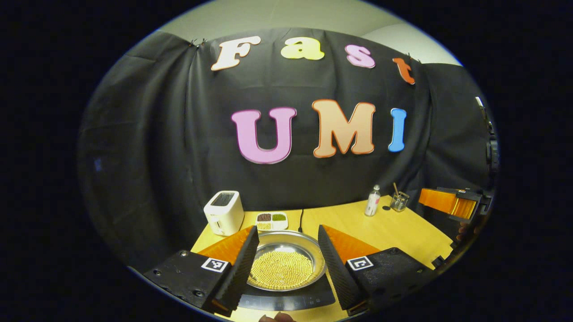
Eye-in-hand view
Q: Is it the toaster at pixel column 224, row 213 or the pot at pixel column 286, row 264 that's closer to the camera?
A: Of the toaster at pixel column 224, row 213 and the pot at pixel column 286, row 264, nearest the camera position is the pot.
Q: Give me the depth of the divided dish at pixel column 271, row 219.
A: The range from the camera to the divided dish at pixel column 271, row 219 is 24.9 inches.
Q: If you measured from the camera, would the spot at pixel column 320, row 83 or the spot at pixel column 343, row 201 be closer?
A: When the spot at pixel column 320, row 83 and the spot at pixel column 343, row 201 are compared by distance to the camera, the closer is the spot at pixel column 320, row 83.
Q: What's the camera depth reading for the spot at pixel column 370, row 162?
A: The spot at pixel column 370, row 162 is at a depth of 26.3 inches.
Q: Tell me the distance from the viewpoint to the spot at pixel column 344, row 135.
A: The range from the camera to the spot at pixel column 344, row 135 is 24.5 inches.
